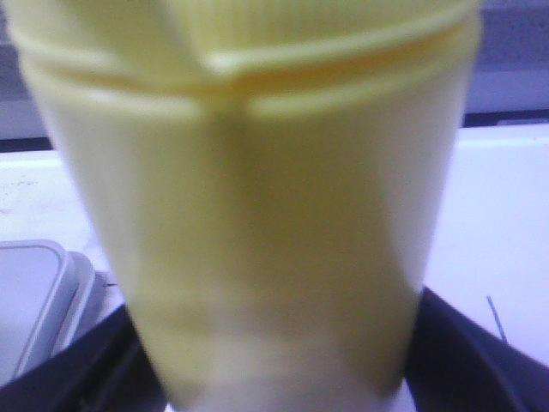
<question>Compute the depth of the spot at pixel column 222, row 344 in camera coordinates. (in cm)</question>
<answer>Estimated at 6.6 centimeters.</answer>
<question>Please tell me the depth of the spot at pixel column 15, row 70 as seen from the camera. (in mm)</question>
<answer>Looks like 294 millimeters.</answer>
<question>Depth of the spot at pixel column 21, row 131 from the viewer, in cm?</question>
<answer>The spot at pixel column 21, row 131 sits about 34.3 centimeters away.</answer>
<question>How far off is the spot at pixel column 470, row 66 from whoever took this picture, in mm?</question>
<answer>Depth: 259 millimeters.</answer>
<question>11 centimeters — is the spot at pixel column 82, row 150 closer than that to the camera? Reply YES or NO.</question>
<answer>YES</answer>
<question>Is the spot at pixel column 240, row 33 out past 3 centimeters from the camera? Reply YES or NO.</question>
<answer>YES</answer>
